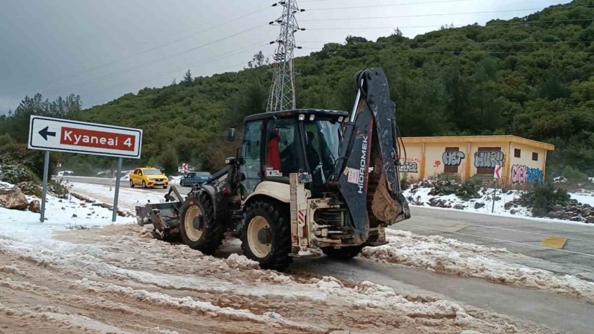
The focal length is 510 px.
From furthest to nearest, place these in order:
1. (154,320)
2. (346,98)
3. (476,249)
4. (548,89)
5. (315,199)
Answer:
(548,89) → (346,98) → (476,249) → (315,199) → (154,320)

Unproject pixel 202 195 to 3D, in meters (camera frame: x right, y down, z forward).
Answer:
(-1.79, 0.55, 9.66)

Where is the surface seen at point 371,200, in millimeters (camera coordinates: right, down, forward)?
(1180, 525, 7980)

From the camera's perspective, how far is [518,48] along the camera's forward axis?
66688 mm

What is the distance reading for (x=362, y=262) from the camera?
930 cm

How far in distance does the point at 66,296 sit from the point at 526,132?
46.5 meters

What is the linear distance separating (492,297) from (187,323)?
4301mm

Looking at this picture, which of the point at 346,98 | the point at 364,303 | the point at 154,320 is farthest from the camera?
the point at 346,98

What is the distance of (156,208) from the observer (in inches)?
434

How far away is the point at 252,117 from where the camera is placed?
9.04m

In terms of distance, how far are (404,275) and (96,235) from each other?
606cm

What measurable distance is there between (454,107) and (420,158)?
13.4 meters

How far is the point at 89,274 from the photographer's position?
7.02m

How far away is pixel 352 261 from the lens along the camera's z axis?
9.29 m

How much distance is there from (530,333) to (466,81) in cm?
4541

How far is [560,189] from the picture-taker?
2322 cm

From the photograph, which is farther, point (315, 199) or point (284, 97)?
point (284, 97)

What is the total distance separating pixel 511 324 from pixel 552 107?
50.1m

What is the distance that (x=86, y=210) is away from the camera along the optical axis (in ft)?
47.4

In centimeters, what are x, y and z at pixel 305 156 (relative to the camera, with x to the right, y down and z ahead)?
(13, -17, 802)

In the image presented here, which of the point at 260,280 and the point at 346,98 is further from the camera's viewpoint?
the point at 346,98

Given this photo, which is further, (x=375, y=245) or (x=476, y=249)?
(x=476, y=249)

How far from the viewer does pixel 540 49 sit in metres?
63.6
